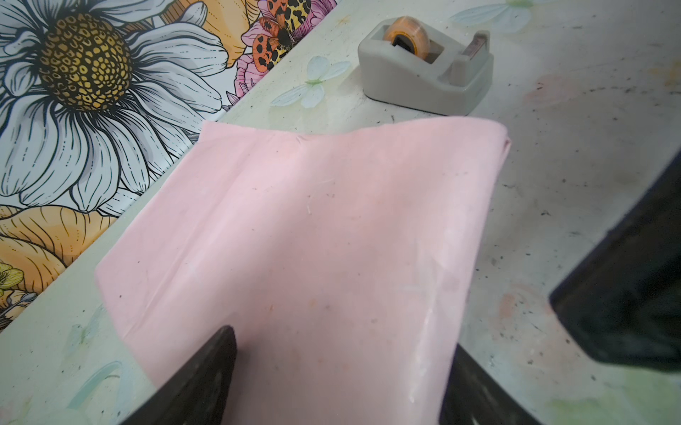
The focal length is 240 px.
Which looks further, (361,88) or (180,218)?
(361,88)

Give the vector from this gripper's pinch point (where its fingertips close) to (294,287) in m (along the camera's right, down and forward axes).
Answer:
(-0.015, -0.020, 0.003)

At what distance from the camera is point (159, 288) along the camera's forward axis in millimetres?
130

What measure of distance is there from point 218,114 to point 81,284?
0.939ft

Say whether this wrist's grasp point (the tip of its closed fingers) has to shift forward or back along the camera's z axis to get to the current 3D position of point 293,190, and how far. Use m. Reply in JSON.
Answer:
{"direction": "forward", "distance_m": 0.035}

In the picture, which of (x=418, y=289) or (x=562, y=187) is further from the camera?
(x=562, y=187)

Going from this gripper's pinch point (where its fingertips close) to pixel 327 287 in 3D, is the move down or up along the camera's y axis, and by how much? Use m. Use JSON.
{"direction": "up", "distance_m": 0.022}

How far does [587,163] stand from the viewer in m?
0.16

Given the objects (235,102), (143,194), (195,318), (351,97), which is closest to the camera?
(195,318)

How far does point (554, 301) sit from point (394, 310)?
45mm

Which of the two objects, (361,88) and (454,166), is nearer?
(454,166)

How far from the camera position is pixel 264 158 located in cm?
15.3

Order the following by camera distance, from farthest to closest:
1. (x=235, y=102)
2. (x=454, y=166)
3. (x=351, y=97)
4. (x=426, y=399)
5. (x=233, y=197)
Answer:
(x=235, y=102)
(x=351, y=97)
(x=233, y=197)
(x=454, y=166)
(x=426, y=399)

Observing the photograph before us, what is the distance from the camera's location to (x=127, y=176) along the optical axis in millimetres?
358

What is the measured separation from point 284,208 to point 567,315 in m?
0.11

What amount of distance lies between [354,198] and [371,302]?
41mm

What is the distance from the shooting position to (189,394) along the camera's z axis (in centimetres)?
6.6

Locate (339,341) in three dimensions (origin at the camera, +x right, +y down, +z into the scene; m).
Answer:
(0.003, 0.041, 0.077)

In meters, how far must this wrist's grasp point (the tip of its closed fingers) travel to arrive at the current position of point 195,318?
0.06

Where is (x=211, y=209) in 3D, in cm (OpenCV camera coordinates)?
(-7.4, 0.3, 14.7)

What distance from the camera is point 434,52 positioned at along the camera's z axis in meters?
0.21

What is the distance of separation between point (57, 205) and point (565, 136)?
55.4 cm

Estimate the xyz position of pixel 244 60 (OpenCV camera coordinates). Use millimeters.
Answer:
(-147, -227, 404)

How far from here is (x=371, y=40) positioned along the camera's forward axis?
0.23 metres

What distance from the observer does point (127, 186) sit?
0.36 meters

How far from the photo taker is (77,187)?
1.065ft

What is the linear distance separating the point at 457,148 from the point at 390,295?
0.177 feet
